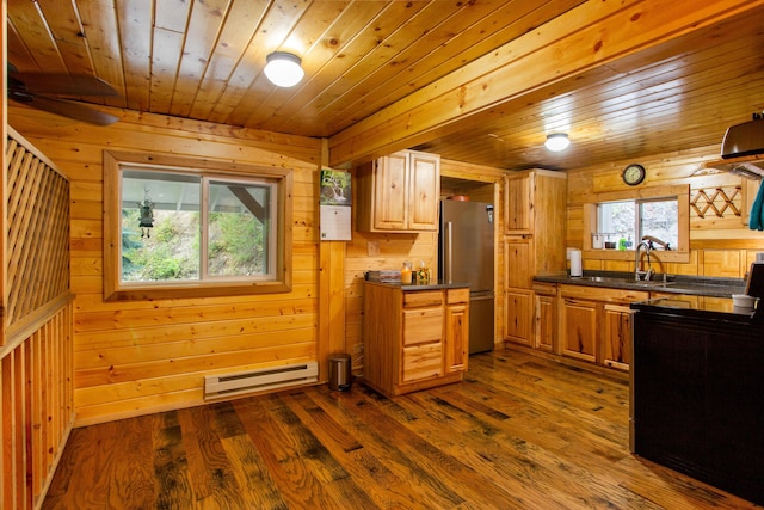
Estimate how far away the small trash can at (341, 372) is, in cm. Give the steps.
Edges: (340, 353), (340, 391)
Real size ≈ 32.7 cm
Size in the image = 391 − 353 = 38 px
Focal length ≈ 410 px
Depth = focal length × real size / size in the image = 410 × 32.7 / 38 = 352.8 cm
